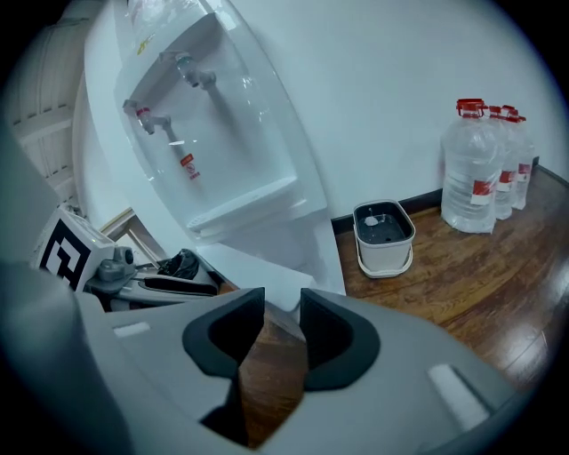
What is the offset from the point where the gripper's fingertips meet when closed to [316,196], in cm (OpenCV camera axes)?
(5.3, -9.1, 7.3)

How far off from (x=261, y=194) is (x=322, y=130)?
16.51 inches

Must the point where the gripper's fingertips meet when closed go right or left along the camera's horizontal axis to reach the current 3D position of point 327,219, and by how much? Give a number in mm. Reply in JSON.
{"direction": "right", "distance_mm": 88}

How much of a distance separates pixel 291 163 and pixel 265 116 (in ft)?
0.227

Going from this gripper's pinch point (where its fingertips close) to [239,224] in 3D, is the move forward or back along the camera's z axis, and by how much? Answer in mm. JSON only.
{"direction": "forward", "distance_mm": 100}

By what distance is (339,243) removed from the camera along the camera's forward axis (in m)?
0.596

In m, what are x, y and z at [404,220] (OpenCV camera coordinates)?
(0.382, -0.010, 0.341)

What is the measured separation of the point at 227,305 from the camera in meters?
0.071

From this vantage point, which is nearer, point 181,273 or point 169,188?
point 169,188

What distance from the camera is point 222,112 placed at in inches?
5.89

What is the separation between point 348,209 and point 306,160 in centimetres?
50.0

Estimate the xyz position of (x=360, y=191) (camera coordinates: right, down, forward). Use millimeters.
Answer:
(329, -140, 522)

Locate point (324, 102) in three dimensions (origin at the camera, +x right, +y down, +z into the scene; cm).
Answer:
(14.2, -43.0, 36.6)

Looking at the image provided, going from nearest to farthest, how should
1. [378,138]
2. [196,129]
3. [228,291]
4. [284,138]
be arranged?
[284,138] < [196,129] < [378,138] < [228,291]

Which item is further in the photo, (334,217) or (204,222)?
(334,217)

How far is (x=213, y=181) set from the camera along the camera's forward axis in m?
0.212

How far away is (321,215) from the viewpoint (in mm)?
237

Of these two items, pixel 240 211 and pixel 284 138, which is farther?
pixel 240 211

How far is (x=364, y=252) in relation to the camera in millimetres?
352

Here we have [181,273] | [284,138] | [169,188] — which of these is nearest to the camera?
[284,138]

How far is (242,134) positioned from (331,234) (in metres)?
0.231

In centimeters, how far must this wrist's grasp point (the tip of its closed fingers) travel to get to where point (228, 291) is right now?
65.6

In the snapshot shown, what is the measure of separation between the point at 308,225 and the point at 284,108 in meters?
0.194

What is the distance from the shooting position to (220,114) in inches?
5.95

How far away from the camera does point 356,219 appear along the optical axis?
0.441 m

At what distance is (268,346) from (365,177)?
0.736m

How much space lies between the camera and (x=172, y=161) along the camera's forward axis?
19.3 centimetres
